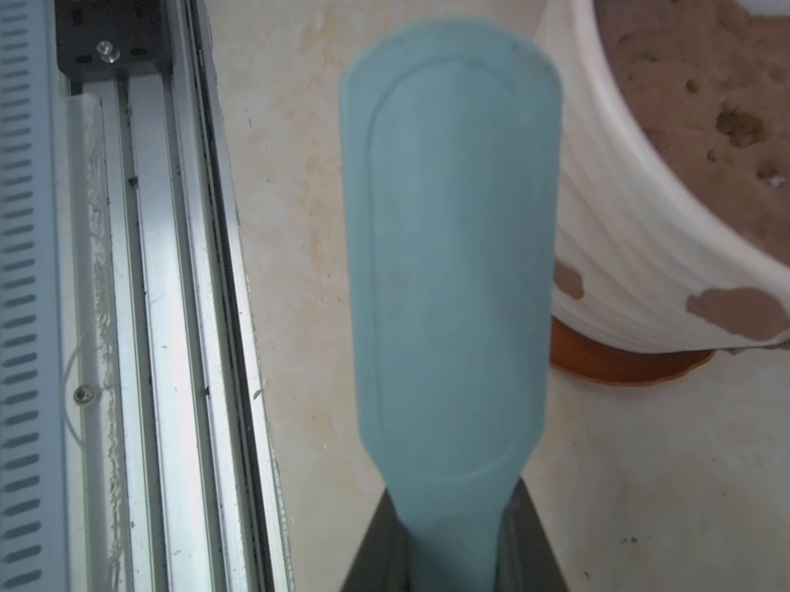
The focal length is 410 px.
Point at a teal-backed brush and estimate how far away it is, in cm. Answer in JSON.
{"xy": [449, 242], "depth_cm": 6.1}
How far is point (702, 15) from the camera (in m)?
0.206
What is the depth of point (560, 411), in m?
0.266
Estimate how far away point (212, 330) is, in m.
0.263
